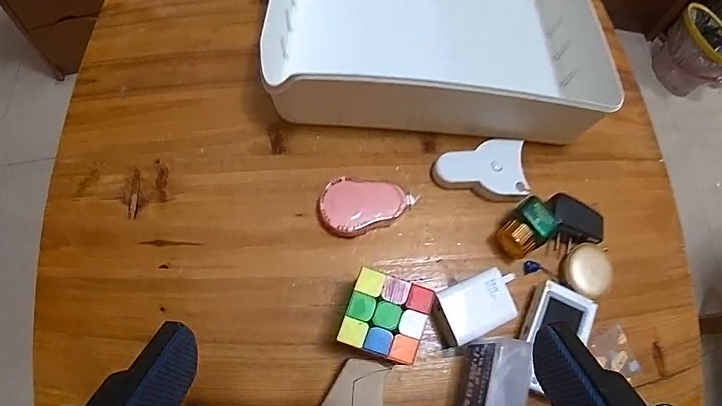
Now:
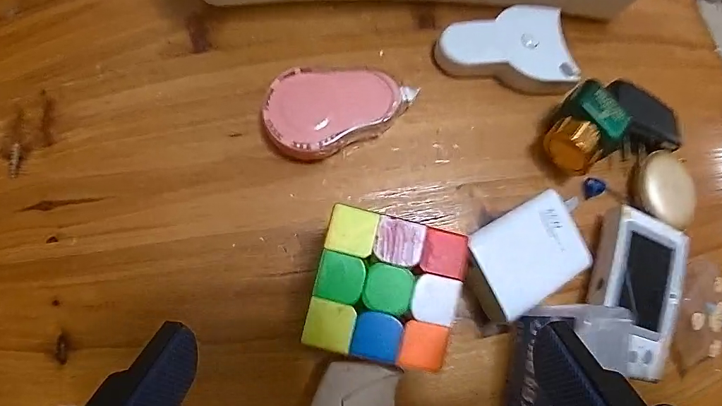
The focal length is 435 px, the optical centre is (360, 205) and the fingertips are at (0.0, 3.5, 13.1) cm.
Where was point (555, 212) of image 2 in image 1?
[495, 281]
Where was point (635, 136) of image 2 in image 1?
[565, 233]
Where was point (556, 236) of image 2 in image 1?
[494, 297]
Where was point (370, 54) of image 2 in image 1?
[390, 168]
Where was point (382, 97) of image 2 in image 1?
[394, 201]
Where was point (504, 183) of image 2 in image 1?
[469, 260]
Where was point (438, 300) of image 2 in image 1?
[414, 324]
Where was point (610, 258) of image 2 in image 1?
[533, 314]
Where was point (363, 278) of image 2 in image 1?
[374, 308]
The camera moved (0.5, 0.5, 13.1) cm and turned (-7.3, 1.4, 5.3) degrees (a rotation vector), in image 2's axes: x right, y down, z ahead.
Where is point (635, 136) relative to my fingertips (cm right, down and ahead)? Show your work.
Match in image 1: (565, 233)
Lens distortion: too large to triangulate
Depth ≈ 21.7 cm
Right of the camera ≈ 16.2 cm
Down from the camera ≈ -4.1 cm
Offset = (right, down, depth) − fingertips = (16.2, -4.1, 21.7) − (0.0, 3.5, 13.1) = (16.2, -7.6, 8.6) cm
If I closed now, would that point be between the fingertips? no
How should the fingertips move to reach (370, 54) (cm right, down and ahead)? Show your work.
Match in image 1: (390, 168)
Lens distortion: too large to triangulate
Depth ≈ 23.4 cm
Right of the camera ≈ 0.6 cm
Down from the camera ≈ -8.5 cm
Offset = (right, down, depth) − fingertips = (0.6, -8.5, 23.4) − (0.0, 3.5, 13.1) = (0.6, -12.0, 10.3) cm
If I closed now, would that point be between the fingertips? no
